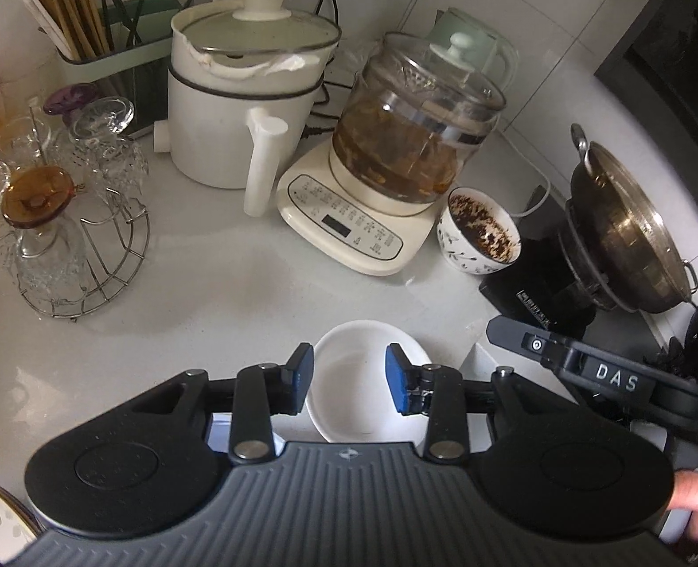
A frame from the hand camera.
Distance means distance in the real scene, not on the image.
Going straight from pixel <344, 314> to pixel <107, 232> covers 26.0 centimetres.
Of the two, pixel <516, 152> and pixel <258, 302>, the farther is pixel <516, 152>.
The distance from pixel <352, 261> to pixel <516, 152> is 63.6 centimetres.
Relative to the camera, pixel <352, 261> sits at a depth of 32.8 centimetres.
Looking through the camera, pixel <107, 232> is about 26.9 centimetres away.
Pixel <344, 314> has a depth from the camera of 33.4 centimetres.
